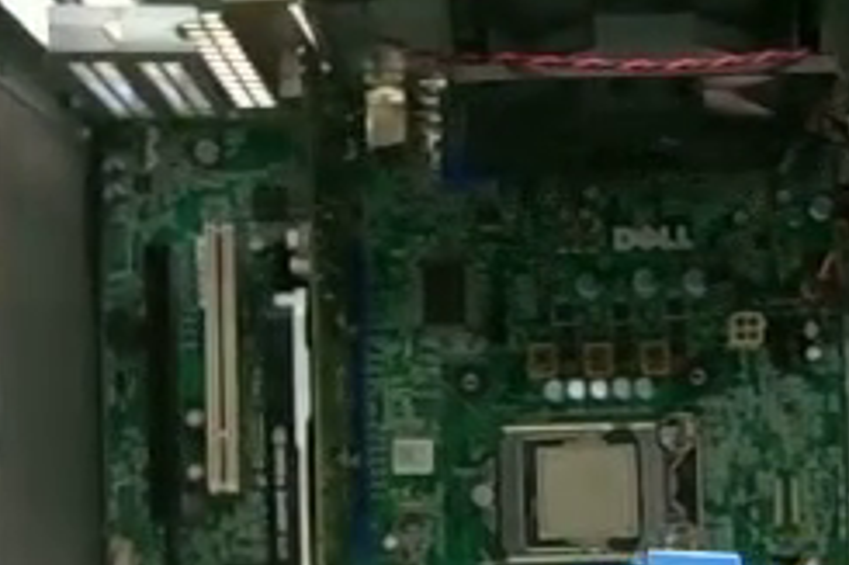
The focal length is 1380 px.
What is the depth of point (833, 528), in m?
0.455
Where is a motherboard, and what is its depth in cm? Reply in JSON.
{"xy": [421, 383], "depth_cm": 44.9}
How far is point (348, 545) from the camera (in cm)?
42.2
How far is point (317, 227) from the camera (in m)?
0.380
